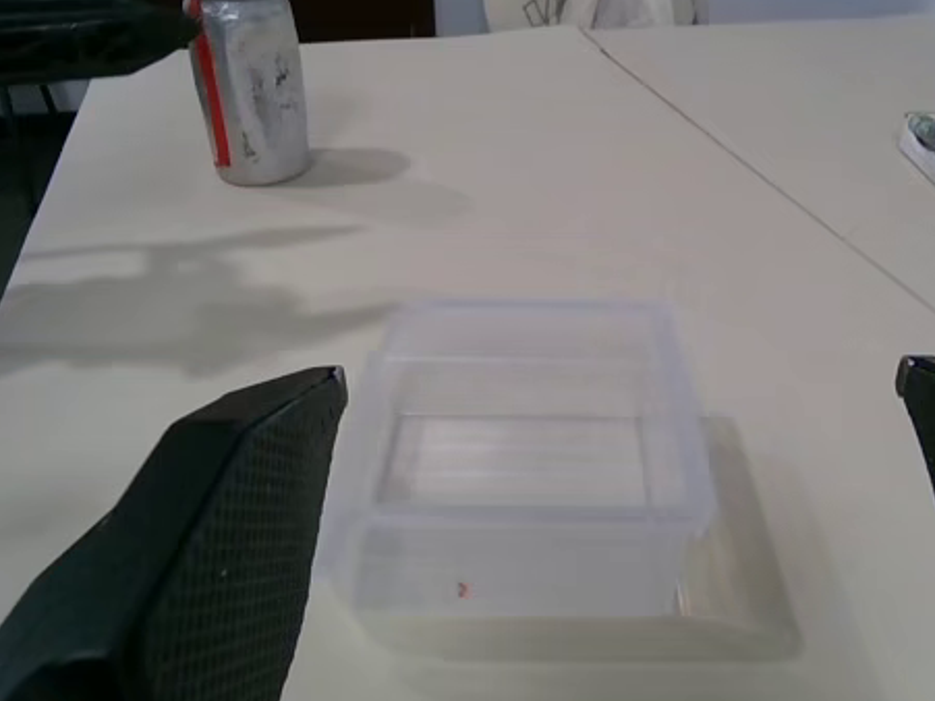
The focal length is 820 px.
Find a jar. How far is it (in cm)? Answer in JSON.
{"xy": [247, 48], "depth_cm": 41.3}
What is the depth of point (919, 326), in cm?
37.0
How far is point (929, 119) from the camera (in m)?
0.533
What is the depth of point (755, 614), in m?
0.238
